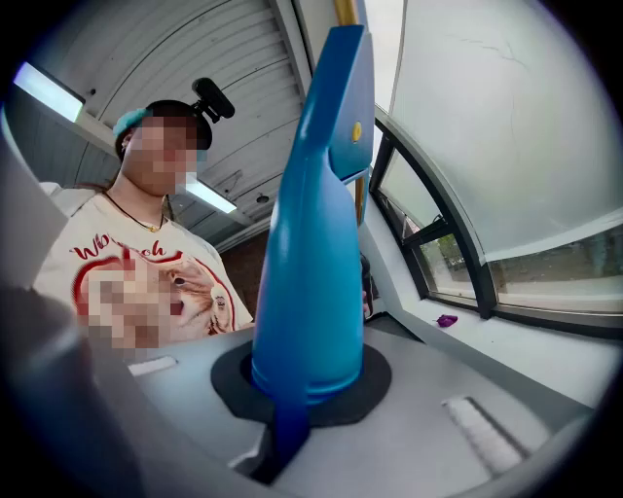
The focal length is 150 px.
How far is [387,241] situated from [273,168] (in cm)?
192.3

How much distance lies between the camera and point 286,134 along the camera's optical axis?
165.4cm

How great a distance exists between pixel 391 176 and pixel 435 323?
4.830 ft

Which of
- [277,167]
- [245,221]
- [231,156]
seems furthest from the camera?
[245,221]

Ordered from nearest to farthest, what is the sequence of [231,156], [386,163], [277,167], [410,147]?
1. [410,147]
2. [386,163]
3. [231,156]
4. [277,167]

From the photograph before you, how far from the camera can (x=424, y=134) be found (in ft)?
2.307

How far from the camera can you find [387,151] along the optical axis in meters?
1.124

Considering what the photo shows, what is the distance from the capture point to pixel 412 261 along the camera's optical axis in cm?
149.7

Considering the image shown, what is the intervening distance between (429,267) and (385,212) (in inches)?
33.18

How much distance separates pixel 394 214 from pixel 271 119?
6.003ft

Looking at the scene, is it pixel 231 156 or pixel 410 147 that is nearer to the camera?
pixel 410 147

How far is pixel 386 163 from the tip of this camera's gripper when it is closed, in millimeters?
1624

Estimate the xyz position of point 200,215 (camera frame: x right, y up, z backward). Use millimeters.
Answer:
(-1929, 485, -2307)

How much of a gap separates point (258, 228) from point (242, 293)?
4.680 ft

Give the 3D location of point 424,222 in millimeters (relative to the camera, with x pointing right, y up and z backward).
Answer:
(1220, 211, -1307)

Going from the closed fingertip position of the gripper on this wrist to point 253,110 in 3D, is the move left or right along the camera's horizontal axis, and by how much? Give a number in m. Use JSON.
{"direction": "left", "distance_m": 0.564}

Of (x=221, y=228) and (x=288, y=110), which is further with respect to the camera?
(x=221, y=228)

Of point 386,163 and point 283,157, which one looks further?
point 283,157

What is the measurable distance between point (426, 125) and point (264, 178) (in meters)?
2.172

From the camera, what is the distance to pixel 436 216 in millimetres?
1109

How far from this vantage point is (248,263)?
306.2 cm

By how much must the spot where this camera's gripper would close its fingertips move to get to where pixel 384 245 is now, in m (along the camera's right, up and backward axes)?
(0.903, 0.017, -1.526)

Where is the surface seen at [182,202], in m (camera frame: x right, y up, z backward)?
(-1.945, 0.618, -1.868)

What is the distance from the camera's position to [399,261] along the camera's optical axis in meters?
1.553

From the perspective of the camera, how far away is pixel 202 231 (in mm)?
2764

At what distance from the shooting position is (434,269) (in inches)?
54.77
